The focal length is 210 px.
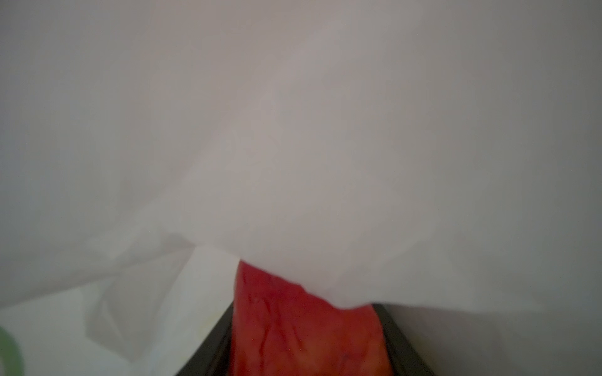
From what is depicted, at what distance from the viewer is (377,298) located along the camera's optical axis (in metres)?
0.075

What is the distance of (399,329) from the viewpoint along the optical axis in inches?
2.52

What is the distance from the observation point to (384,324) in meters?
0.062

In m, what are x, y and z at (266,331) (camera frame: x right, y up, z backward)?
(-0.011, -0.039, -0.058)

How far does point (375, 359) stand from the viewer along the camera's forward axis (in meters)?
0.064

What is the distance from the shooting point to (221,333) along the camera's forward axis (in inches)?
2.42

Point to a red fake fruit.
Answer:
(303, 329)

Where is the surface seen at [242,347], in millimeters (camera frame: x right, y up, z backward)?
(-18, -43, -58)

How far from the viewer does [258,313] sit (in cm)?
6.1

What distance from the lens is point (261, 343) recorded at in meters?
0.057

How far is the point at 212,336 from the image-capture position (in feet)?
0.200
